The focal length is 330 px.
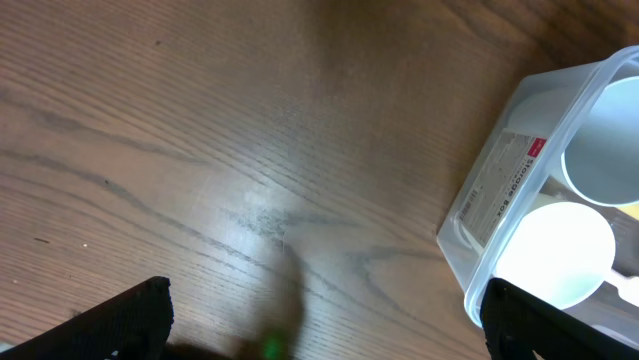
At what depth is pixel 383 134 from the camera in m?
0.274

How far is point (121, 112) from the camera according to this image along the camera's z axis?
27.1 centimetres

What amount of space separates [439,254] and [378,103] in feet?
0.499

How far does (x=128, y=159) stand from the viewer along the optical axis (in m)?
0.282

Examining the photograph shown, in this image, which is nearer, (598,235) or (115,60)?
(598,235)

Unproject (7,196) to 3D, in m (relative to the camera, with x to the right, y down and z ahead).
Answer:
(-0.280, 0.015, 0.292)

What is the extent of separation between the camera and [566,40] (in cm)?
25.2

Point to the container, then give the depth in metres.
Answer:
(501, 190), 0.213 metres

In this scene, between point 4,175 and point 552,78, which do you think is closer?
point 552,78

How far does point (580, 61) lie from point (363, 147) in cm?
18.6

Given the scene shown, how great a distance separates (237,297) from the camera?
318mm

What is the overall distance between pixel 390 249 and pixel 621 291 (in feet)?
0.732

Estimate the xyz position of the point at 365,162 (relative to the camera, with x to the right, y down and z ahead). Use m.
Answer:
(0.040, -0.015, 0.280)

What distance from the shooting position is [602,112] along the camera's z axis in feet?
0.703

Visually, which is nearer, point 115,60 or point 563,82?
point 563,82

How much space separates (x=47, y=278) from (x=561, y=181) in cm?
44.1

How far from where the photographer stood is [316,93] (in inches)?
10.43

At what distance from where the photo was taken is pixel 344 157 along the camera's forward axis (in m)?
0.280
